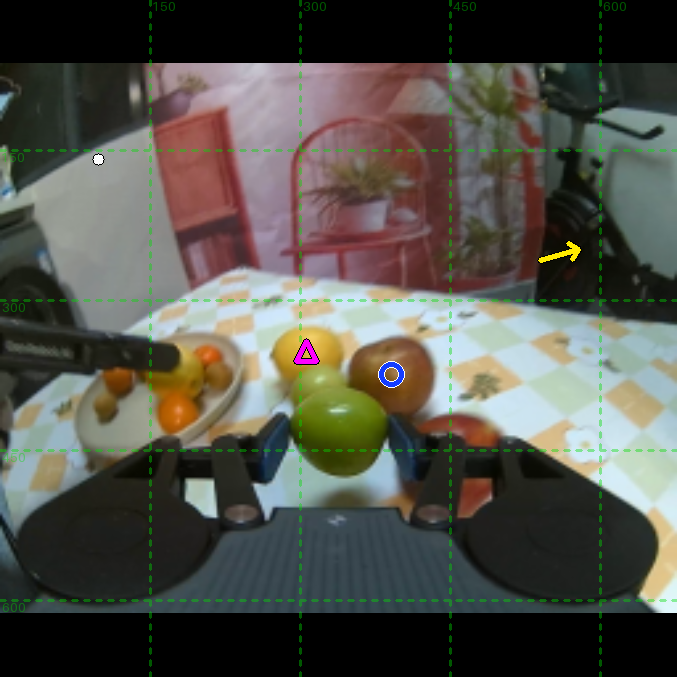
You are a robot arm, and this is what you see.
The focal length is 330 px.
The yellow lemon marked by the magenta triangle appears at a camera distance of two hundred sixty-six millimetres.
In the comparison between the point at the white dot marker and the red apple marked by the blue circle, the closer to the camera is the red apple marked by the blue circle.
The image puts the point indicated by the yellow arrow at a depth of nine hundred twenty-seven millimetres.
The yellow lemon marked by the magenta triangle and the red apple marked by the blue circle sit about seventy-nine millimetres from each other.
